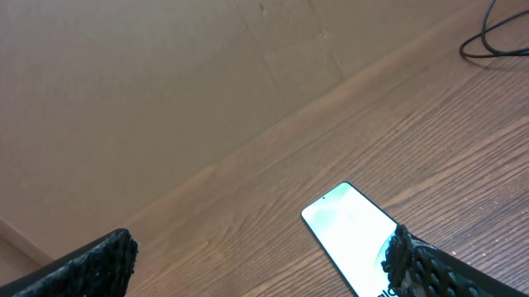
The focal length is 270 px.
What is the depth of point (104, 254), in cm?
7.9
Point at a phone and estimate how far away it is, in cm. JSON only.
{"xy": [351, 226], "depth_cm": 28.8}
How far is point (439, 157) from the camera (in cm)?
31.3
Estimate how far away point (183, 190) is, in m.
0.602
